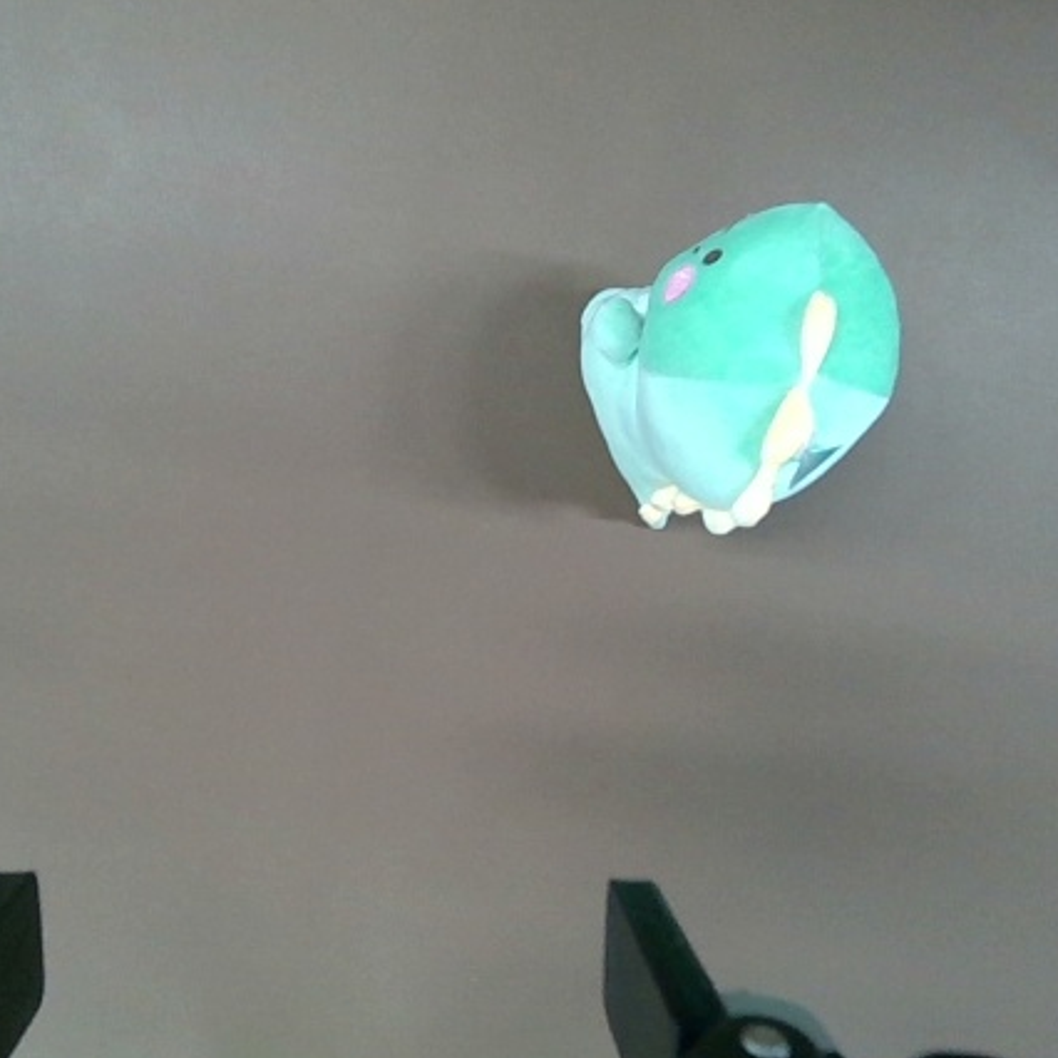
What width must the gripper clear to close on the green plush dinosaur located at (x=746, y=366)?
0.11 m
